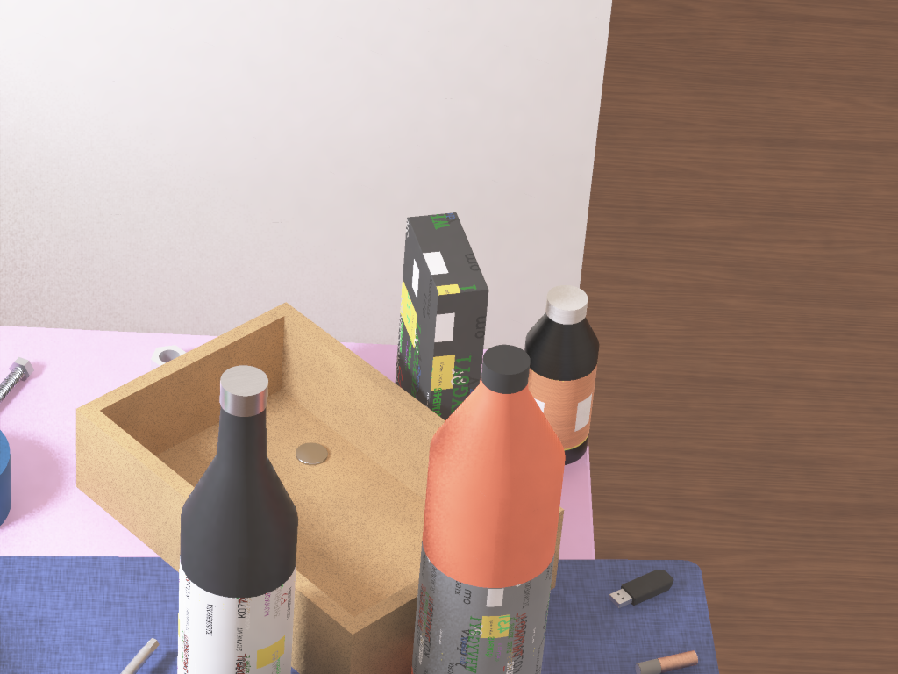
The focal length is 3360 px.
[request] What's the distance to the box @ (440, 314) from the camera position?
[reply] around 2.41 metres
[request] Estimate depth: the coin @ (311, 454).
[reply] around 2.50 metres
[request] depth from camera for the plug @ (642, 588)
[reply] around 2.41 metres
